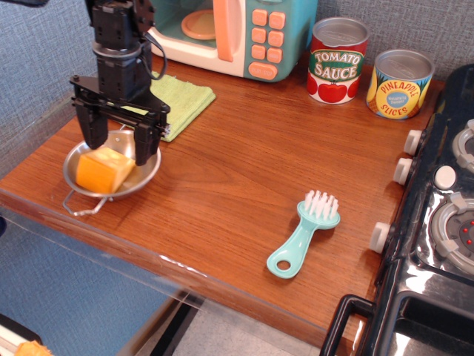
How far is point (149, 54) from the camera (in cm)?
40.9
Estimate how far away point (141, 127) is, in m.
0.402
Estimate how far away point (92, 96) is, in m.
0.424
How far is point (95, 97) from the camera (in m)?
0.429
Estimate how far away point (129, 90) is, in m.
0.397
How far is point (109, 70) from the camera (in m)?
0.384
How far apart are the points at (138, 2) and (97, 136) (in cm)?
14.9
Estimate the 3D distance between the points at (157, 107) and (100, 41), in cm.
7.0
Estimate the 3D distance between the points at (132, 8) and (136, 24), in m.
0.013
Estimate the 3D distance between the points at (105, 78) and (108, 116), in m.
0.043
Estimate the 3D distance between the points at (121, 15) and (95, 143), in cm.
14.2
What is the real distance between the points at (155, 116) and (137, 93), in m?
0.028
